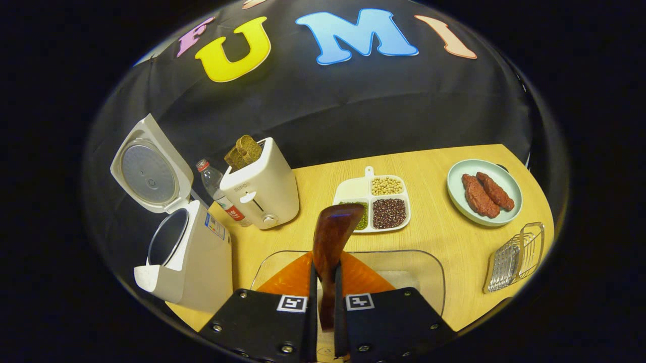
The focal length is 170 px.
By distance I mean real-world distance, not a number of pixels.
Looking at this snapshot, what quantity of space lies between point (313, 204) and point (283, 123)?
340mm

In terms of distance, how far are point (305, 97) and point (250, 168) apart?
1.115ft

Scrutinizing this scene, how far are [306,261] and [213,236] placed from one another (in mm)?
256

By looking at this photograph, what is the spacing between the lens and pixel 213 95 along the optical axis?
1.348 ft

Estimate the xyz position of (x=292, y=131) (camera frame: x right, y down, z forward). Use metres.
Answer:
(-0.109, -0.212, 0.537)

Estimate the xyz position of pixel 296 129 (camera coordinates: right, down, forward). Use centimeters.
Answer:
(-9.6, -21.6, 53.2)

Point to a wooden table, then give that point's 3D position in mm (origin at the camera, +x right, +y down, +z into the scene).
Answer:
(434, 232), at (197, 97, 230)

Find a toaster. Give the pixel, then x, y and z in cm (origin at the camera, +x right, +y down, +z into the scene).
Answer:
(260, 186), at (-11.8, 0.5, 28.3)

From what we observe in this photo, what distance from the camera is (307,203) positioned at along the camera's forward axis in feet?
1.320

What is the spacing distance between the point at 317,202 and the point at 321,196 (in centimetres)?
2.1

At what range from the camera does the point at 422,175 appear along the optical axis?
0.350 meters

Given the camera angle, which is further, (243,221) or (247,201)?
(243,221)

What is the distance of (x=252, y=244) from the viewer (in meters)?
0.339

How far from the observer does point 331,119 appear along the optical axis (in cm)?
49.9

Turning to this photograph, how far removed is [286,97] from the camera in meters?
0.456

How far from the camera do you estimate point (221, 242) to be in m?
0.271

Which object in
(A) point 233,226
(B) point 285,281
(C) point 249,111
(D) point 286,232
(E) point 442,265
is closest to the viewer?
(B) point 285,281

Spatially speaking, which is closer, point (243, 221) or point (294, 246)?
point (294, 246)

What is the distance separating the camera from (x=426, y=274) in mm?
175
